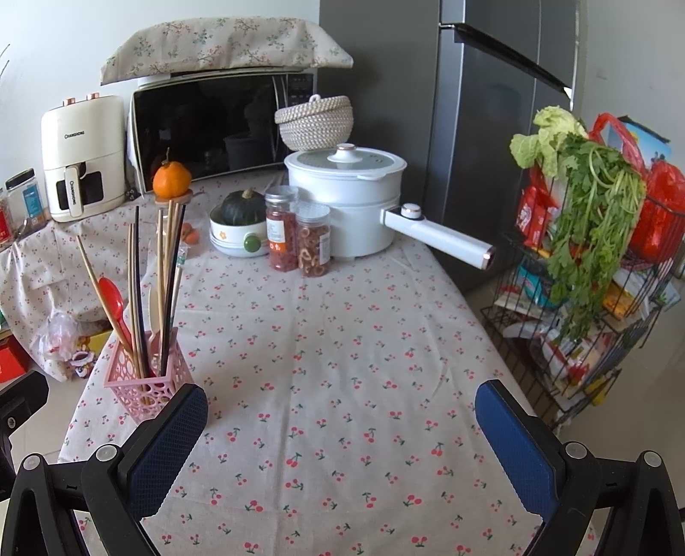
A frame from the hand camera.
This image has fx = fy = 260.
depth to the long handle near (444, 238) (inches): 19.6
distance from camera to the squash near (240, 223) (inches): 23.0
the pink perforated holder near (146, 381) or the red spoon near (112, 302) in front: pink perforated holder
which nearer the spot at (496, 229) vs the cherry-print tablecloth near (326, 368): cherry-print tablecloth near (326, 368)
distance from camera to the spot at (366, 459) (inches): 11.5
